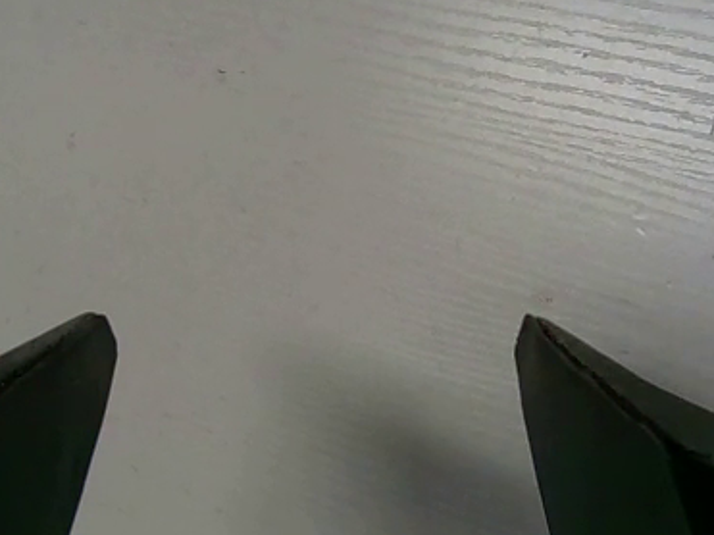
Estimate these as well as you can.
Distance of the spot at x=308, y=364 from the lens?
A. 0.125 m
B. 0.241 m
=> B.
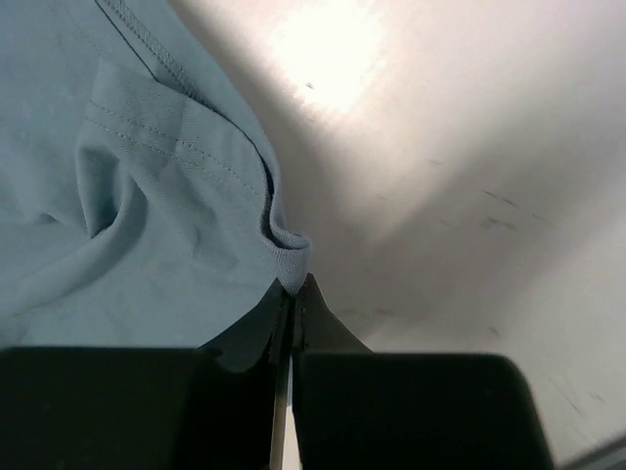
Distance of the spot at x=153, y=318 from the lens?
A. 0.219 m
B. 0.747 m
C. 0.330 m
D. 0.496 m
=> A.
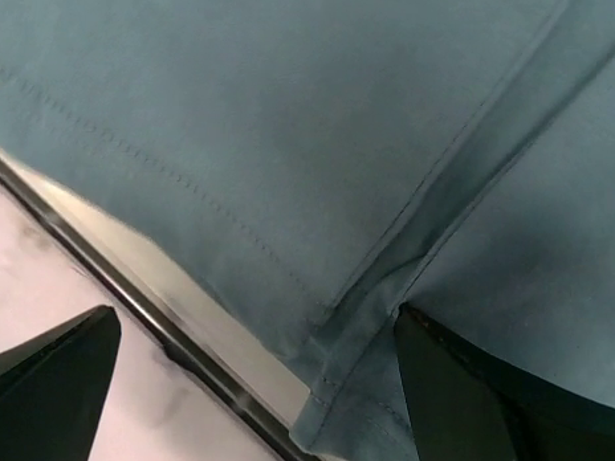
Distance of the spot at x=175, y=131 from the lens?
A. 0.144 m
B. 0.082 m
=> A.
